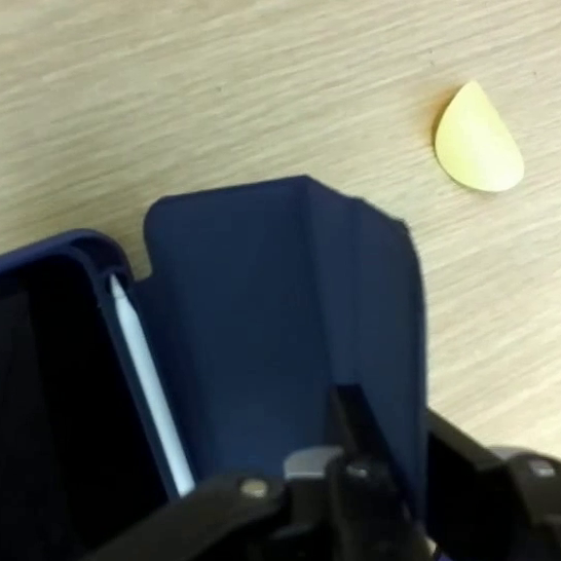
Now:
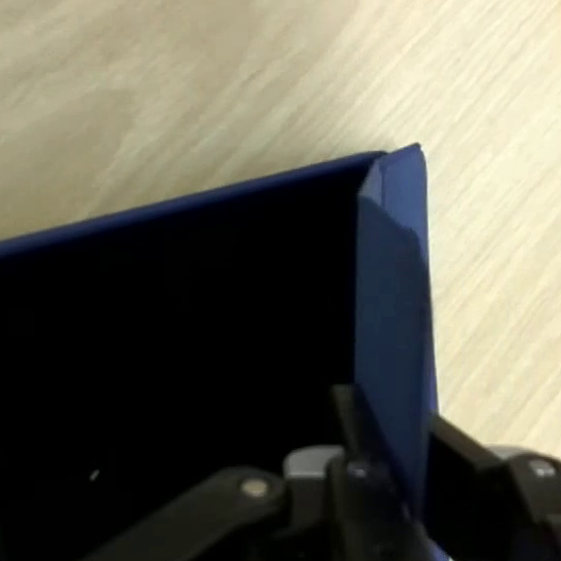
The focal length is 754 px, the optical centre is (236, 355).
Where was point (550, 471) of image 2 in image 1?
on the gripper
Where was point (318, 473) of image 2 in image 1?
on the gripper
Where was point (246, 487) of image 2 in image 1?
on the gripper
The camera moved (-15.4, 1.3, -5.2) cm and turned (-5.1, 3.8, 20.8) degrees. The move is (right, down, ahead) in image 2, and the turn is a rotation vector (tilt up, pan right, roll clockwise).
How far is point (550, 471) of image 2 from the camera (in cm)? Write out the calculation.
Match in image 1: it moves with the camera, so can't triangulate
Depth ≈ 12.5 cm
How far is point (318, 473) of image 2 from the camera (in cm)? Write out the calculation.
Match in image 1: it moves with the camera, so can't triangulate
Depth ≈ 13.7 cm
